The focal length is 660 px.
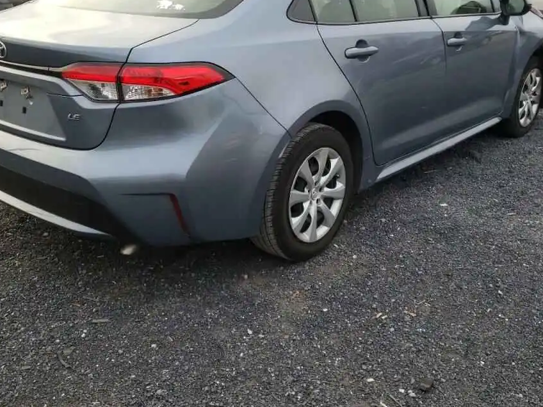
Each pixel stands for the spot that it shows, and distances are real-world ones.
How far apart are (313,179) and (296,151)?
10.1 inches

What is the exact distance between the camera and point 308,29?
3.12m

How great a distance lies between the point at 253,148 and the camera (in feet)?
9.29

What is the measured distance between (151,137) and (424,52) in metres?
1.90

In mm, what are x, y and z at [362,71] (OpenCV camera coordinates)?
(463, -676, 3367)

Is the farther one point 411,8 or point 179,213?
point 411,8

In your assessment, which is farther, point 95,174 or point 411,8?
point 411,8

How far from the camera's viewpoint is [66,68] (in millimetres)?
2615

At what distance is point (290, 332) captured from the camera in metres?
2.83

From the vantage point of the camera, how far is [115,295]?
3058mm

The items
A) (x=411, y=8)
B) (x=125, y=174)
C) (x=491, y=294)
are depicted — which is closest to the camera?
(x=125, y=174)

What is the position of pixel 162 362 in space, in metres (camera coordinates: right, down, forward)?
(-0.43, 0.63, 2.62)

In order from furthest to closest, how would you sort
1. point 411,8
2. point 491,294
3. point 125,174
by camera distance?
point 411,8 > point 491,294 > point 125,174

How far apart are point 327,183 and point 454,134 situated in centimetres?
146

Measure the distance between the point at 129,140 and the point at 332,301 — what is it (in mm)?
1185

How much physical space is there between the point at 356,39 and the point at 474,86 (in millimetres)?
1414

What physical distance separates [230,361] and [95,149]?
3.32 ft

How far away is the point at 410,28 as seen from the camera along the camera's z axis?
3730mm

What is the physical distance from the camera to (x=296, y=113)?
2980 millimetres

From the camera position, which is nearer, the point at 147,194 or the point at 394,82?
the point at 147,194

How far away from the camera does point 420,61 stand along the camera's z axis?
12.4ft

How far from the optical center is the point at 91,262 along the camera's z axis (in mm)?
3322

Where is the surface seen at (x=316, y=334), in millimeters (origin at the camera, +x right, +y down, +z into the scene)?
(188, 554, 2818)
